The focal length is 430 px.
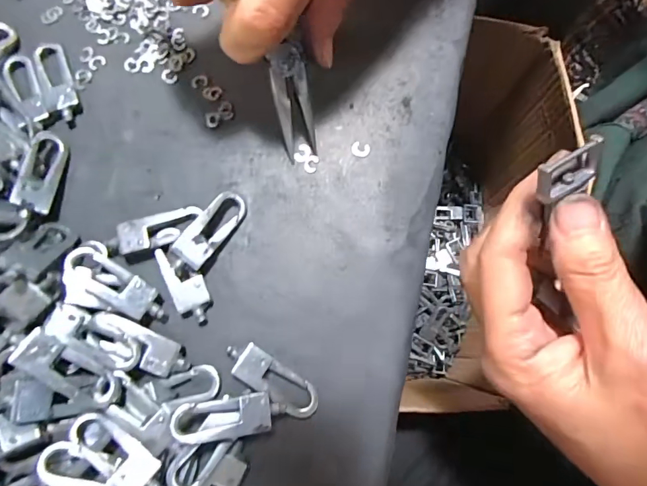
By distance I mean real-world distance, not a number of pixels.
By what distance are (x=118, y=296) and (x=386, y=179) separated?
129 mm

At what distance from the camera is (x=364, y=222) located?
0.659 feet

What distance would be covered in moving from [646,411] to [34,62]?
0.947 ft

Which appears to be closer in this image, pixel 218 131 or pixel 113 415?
pixel 113 415

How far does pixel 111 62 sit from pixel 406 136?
15.0 centimetres

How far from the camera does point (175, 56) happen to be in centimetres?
21.3

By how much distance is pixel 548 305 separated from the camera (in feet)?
0.61

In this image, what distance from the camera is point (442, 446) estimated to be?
0.30m

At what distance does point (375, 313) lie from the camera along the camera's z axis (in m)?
0.20

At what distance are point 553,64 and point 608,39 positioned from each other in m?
0.07

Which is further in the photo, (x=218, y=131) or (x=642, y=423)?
(x=218, y=131)

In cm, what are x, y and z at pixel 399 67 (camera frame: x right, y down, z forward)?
(3.8, -8.8, 21.6)

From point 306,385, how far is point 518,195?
0.12 metres

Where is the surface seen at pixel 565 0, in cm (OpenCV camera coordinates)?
(19.7, -19.7, 35.1)

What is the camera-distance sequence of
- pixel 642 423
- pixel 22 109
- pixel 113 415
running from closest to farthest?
1. pixel 642 423
2. pixel 113 415
3. pixel 22 109

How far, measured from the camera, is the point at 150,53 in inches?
8.35

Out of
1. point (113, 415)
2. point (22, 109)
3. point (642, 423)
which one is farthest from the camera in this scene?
point (22, 109)

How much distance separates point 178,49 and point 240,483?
20.1 centimetres

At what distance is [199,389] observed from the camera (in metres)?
0.18

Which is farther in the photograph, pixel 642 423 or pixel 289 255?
pixel 289 255

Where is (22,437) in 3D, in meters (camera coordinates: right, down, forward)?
(-0.112, 0.072, 0.160)

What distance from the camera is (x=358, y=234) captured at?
0.20m

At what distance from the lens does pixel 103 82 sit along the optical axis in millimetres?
210
